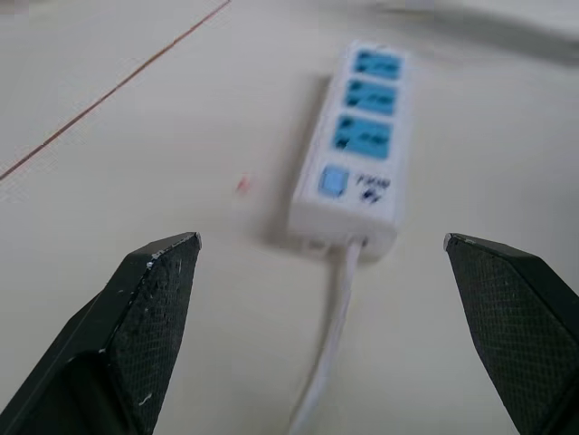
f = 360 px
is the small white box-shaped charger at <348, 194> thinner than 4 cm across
No
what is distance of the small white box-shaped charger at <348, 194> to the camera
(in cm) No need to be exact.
17 cm
